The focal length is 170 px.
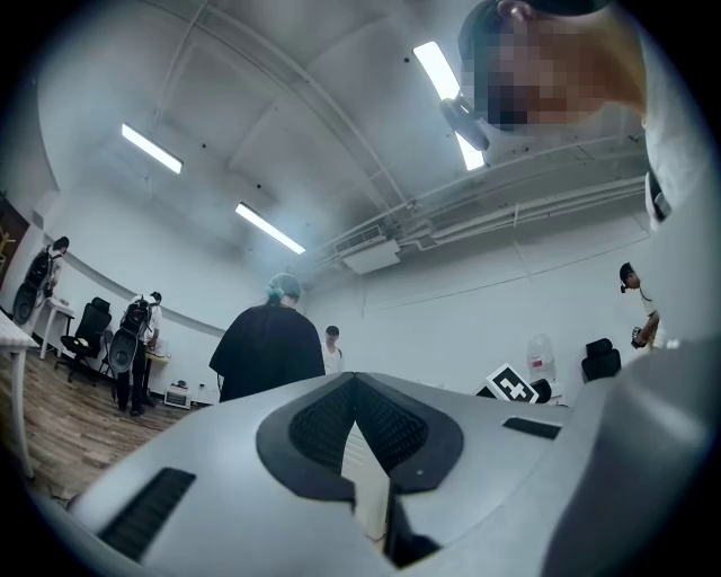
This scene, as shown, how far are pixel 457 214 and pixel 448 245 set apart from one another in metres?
0.57

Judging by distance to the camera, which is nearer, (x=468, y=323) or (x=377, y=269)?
(x=468, y=323)

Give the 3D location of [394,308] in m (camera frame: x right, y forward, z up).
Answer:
(0.628, 2.820, -0.343)

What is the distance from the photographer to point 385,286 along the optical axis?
10.205 feet

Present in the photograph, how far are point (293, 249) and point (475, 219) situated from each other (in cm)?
274.2

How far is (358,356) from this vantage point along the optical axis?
283.9 centimetres

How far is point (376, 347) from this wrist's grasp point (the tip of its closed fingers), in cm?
278.9

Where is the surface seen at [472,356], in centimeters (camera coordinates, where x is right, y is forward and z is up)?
(146.5, 183.6, -87.8)

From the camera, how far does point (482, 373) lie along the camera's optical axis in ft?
5.52

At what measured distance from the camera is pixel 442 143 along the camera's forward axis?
1689 millimetres

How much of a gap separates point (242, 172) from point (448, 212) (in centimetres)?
344.4

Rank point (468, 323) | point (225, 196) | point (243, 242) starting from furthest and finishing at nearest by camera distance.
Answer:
1. point (243, 242)
2. point (225, 196)
3. point (468, 323)

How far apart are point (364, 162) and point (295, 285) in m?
2.12

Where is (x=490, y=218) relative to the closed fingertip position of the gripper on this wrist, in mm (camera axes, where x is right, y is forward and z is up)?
(1670, 1622, 940)

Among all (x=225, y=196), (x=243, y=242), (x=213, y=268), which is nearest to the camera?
(x=225, y=196)

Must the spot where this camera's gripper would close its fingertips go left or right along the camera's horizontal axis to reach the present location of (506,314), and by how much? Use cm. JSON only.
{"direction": "right", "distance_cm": 189.6}

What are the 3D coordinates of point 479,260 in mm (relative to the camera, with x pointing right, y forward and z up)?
(1835, 2225, 411)

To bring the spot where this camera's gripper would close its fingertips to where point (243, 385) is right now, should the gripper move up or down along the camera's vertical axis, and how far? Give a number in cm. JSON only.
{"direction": "down", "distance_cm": 31.7}

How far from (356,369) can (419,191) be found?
3123 mm

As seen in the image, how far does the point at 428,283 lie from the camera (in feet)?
8.60

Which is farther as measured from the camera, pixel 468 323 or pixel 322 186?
pixel 322 186

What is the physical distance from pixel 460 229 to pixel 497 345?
1567mm

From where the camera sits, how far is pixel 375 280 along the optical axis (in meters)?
3.32

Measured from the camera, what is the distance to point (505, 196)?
2104 millimetres

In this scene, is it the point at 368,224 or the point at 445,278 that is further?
the point at 368,224

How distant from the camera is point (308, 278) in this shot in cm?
431.1

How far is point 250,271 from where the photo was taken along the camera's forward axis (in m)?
3.36
